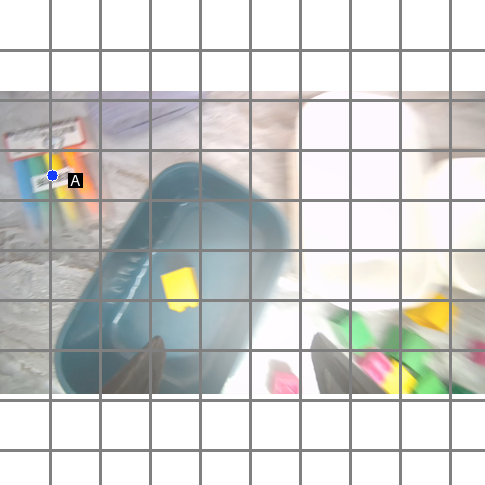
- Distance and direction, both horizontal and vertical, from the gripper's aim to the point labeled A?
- Left by 0.231 m, up by 0.068 m
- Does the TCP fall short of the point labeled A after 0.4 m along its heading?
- No
